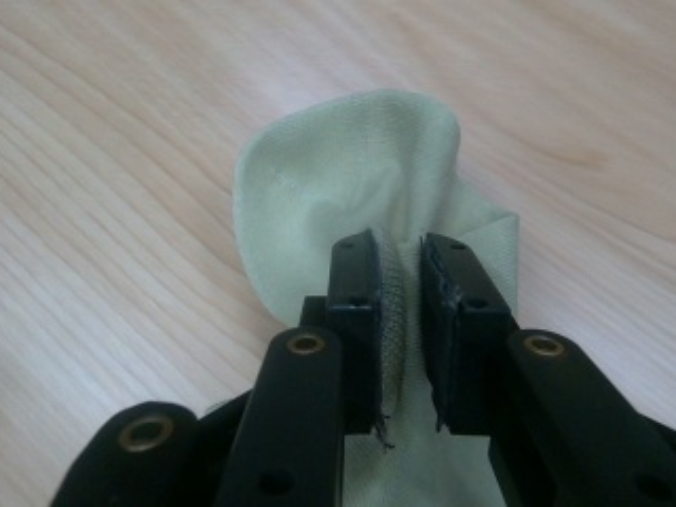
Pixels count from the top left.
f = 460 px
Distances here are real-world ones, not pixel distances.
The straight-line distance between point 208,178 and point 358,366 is 109 mm.
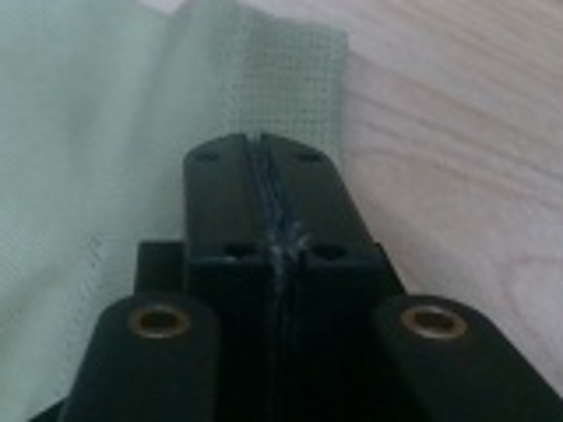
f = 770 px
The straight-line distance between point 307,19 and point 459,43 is 25 mm.
